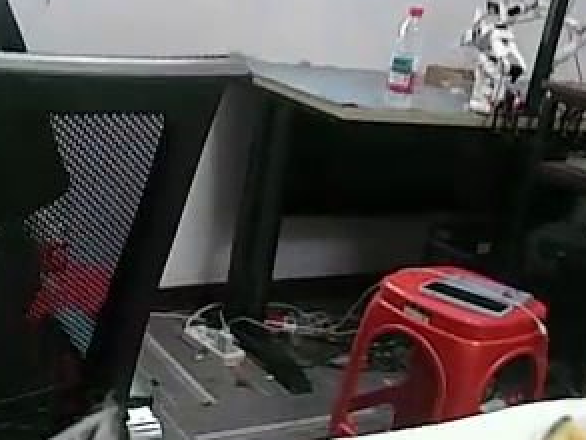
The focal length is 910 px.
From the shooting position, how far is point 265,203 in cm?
201.1

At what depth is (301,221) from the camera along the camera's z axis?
86.15 inches

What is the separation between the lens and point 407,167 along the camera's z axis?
2.251m

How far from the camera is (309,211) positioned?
2.164 meters

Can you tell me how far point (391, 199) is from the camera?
2.269m

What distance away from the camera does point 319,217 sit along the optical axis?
2.189 meters

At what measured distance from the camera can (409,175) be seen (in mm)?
2266

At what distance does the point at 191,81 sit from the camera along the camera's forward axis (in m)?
0.464

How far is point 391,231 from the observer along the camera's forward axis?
2.326 metres
